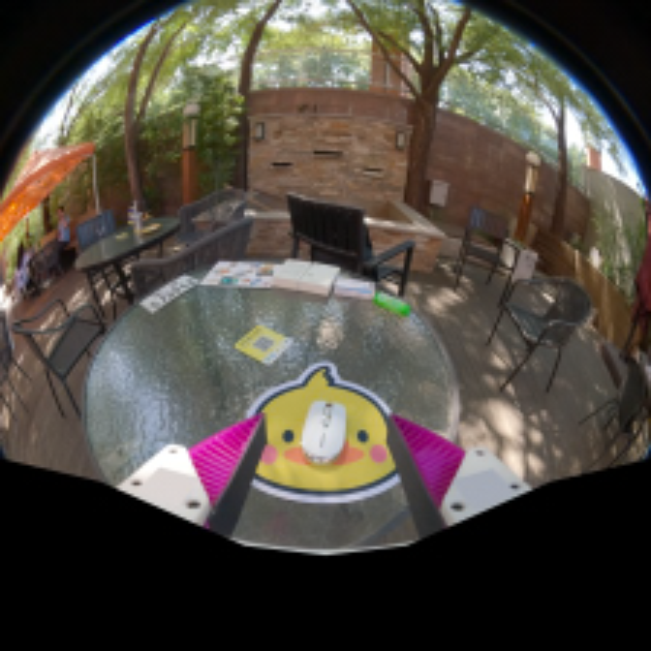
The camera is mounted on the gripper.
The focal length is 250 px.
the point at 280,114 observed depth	288 cm
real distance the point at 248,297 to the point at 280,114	397 cm
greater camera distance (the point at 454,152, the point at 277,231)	the point at 454,152
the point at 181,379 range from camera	38 cm
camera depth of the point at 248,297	60 cm
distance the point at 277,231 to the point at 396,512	248 cm
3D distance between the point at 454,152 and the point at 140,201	543 cm
